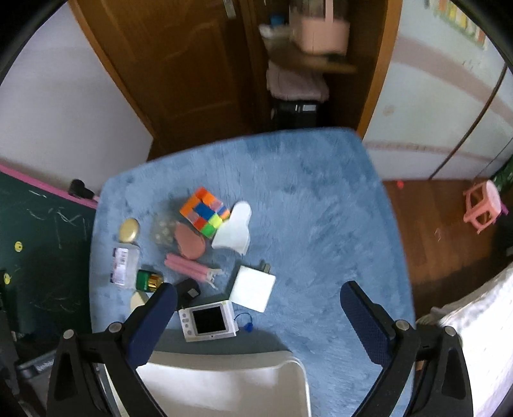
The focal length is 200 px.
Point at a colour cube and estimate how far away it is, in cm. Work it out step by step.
Pixel: (204, 210)
Edges: (193, 226), (216, 198)
Size in the image = sqrt((216 - 193)^2 + (226 - 198)^2) = 36 px
Actual size: about 5.3 cm
Depth = focal length * actual size / size in the image = 200 * 5.3 / 36 = 29.4 cm
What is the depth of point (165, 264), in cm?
30.2
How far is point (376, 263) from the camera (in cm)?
27.7
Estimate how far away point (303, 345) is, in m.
0.25
